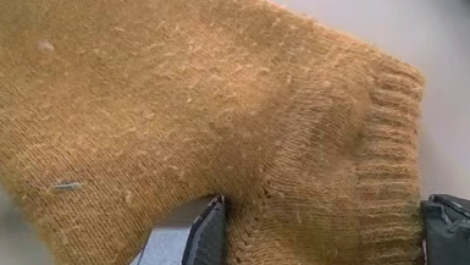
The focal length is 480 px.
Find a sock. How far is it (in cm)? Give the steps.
Pixel: (123, 87)
Edge pixels: (42, 236), (289, 12)
Apparent size = sqrt((289 - 42)**2 + (236 - 12)**2) = 333 px
True size ~ 7.5 cm
Depth = focal length * true size / apparent size = 480 * 7.5 / 333 = 10.8 cm
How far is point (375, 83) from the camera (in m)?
0.11
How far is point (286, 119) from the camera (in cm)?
10.3
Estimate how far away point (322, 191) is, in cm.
9.7
